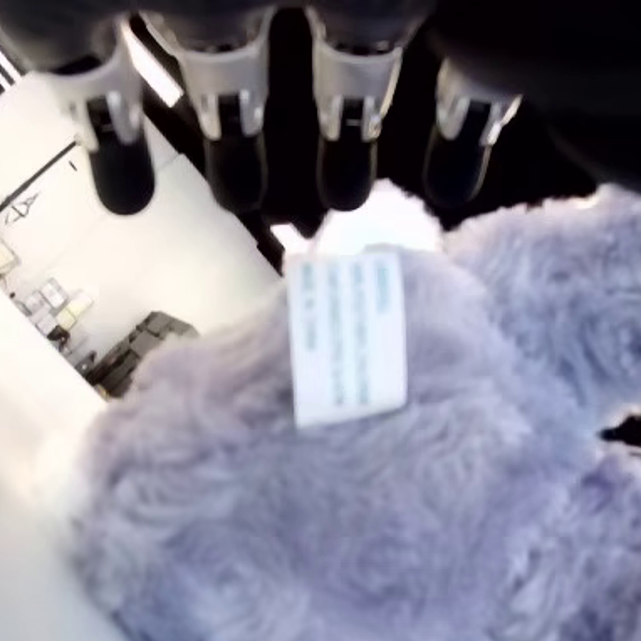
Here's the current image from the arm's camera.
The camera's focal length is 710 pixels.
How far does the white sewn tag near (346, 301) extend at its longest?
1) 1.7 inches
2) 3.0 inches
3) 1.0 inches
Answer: 3
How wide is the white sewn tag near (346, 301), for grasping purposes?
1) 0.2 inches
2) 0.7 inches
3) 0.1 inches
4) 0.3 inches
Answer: 2
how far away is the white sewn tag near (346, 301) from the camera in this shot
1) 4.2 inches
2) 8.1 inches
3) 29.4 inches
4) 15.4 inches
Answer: 1
